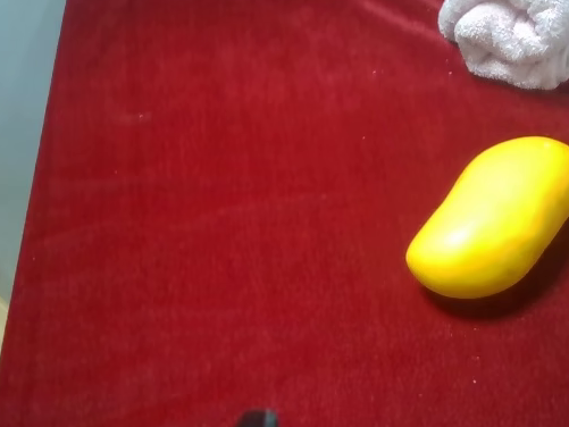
> Identify the one closer to the camera: the spot at (101, 133) or the spot at (387, 298).
Going with the spot at (387, 298).
> Please compare the spot at (2, 291) and the spot at (491, 88) and say which is nearer to the camera.
The spot at (491, 88) is closest.
> By how much does the camera's distance to the spot at (58, 225) exceed its distance to the spot at (25, 424)? (in centimetres) No need to be exact.
Just about 6 centimetres.
> At what distance from the camera does the spot at (180, 412) appear? (in centimetres) No need to be exact.
Estimated at 33 centimetres.
> Tell me the distance between the spot at (180, 412) and the spot at (25, 424). (in centimetres) No need to be exact.
I'd say 7 centimetres.
